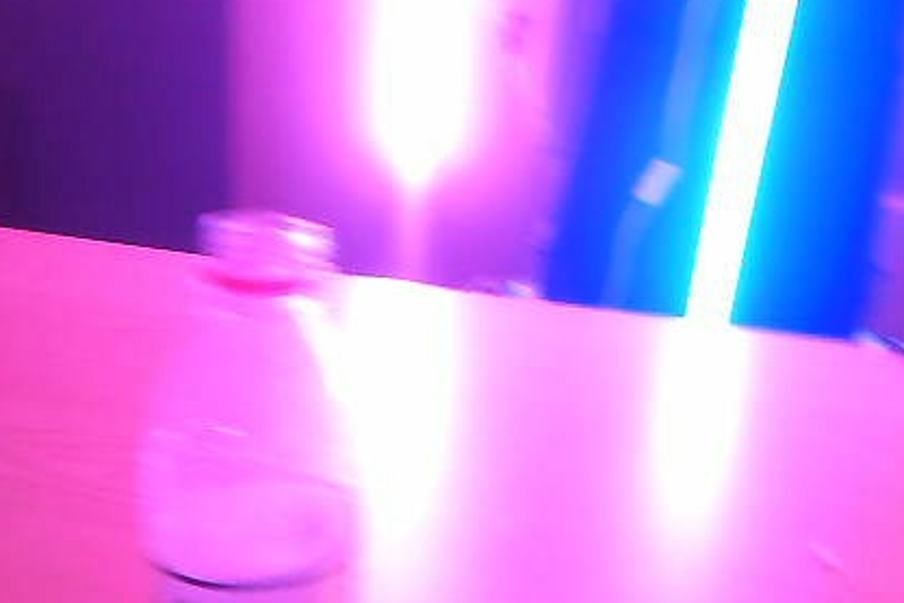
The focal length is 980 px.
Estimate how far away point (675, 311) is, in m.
1.415
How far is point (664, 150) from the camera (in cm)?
135.4
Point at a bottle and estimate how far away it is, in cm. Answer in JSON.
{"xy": [243, 456], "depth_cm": 28.2}
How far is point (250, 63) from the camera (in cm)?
162.2
